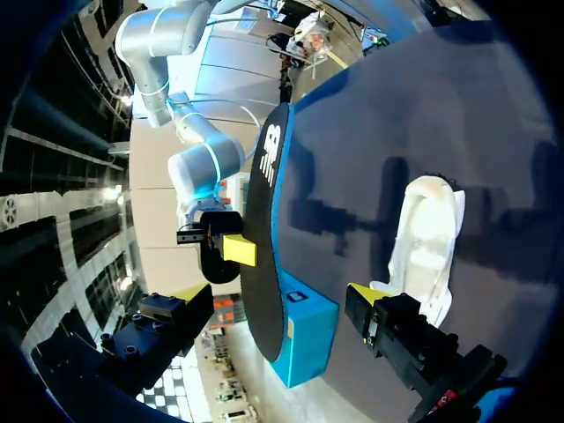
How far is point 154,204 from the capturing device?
6.002ft

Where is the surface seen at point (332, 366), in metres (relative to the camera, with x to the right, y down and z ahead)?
(0.163, 0.467, 0.423)

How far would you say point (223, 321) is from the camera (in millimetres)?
3724

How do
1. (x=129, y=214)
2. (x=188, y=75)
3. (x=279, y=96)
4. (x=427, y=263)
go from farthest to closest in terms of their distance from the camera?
(x=129, y=214) → (x=279, y=96) → (x=188, y=75) → (x=427, y=263)

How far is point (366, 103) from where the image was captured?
0.340 metres

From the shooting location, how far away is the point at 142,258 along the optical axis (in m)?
1.910

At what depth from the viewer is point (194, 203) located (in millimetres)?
319

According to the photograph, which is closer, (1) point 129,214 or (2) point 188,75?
(2) point 188,75

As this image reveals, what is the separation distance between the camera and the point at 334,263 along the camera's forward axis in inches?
18.16

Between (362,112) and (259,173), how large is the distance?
1.132 feet

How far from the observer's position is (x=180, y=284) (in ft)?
7.331

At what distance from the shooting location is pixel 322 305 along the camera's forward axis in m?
0.444

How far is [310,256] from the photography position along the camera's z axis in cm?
55.4

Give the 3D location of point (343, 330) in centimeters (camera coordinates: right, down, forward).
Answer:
(16.9, 30.6, 41.3)

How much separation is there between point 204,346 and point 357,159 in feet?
26.619

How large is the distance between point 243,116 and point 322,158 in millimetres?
1869

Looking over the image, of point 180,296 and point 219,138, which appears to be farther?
point 219,138

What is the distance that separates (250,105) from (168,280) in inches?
100.26

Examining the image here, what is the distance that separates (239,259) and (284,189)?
550 mm

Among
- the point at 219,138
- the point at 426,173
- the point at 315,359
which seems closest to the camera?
the point at 426,173

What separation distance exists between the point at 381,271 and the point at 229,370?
8432 millimetres

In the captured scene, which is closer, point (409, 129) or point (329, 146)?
point (409, 129)

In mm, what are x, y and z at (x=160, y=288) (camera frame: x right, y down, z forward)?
(-1686, 1024, 2093)
